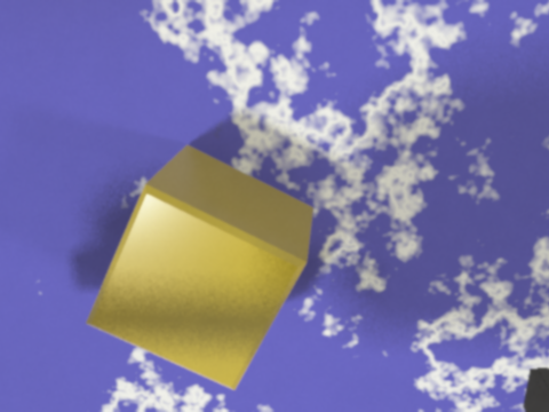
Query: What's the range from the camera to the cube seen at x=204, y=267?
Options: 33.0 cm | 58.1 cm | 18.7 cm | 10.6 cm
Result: 10.6 cm
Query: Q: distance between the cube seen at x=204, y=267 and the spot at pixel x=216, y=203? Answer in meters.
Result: 0.012 m
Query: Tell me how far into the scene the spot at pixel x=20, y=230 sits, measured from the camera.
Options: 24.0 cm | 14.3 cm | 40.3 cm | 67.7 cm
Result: 14.3 cm
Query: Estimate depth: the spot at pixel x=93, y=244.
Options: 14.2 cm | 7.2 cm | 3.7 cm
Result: 14.2 cm
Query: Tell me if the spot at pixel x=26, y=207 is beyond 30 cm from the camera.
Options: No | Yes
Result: No
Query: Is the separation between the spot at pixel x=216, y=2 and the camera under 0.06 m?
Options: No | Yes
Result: No
